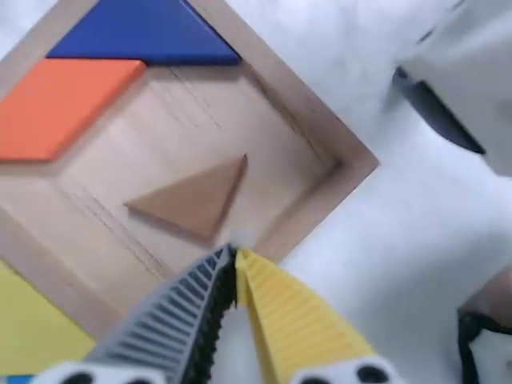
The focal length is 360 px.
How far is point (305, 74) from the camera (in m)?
0.142
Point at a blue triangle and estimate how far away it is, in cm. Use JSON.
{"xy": [145, 33], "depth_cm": 13.0}
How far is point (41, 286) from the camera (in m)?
0.132
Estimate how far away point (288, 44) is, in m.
0.141
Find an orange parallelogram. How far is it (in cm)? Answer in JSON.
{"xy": [60, 105], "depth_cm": 13.0}
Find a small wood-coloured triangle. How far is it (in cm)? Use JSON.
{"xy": [193, 201], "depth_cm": 14.1}
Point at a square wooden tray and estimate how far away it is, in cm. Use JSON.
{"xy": [320, 136], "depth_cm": 13.5}
